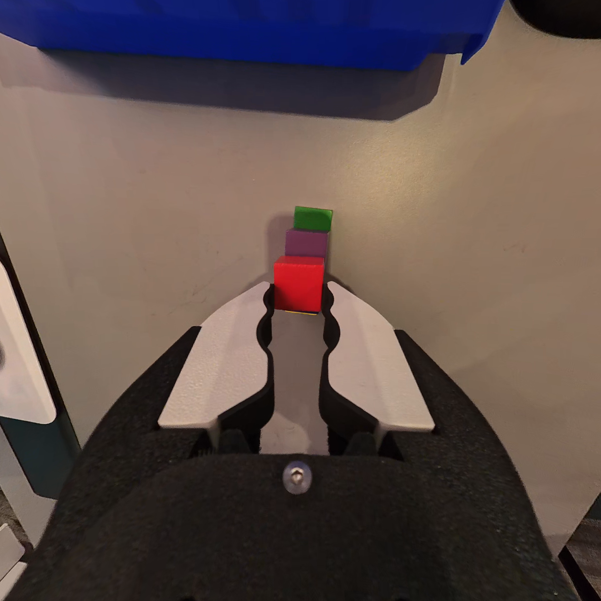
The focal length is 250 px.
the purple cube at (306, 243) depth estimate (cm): 14.8
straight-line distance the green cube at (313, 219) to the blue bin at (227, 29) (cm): 10.3
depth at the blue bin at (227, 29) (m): 0.127
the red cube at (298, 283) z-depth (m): 0.128
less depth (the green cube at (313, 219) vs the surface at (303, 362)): green cube at (313, 219)
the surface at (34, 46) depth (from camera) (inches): 6.9
